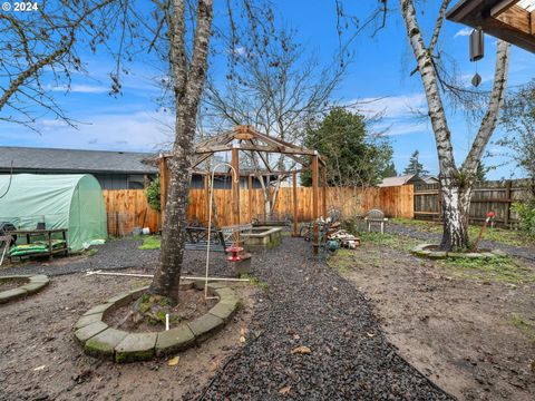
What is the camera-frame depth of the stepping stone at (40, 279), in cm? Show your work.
Edge pixels: (29, 278), (49, 278)
Physical span across the line of sight ≈ 35.8 cm
Span in pixels = 49 - 29 = 20 px
Focal length ≈ 250 px
Distance from the camera = focal length × physical span / span in pixels = 250 × 35.8 / 20 = 447.5 cm
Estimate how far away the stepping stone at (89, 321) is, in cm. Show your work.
Edge pixels: (73, 326), (102, 316)
Physical span across the line of sight ≈ 32.3 cm
Span in pixels = √((102 - 73)² + (326 - 316)²) = 31 px
Distance from the camera = focal length × physical span / span in pixels = 250 × 32.3 / 31 = 260.5 cm
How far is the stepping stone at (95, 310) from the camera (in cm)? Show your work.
Edge pixels: (82, 315), (112, 304)
Physical span across the line of sight ≈ 36.5 cm
Span in pixels = √((112 - 82)² + (315 - 304)²) = 32 px
Distance from the camera = focal length × physical span / span in pixels = 250 × 36.5 / 32 = 285.2 cm
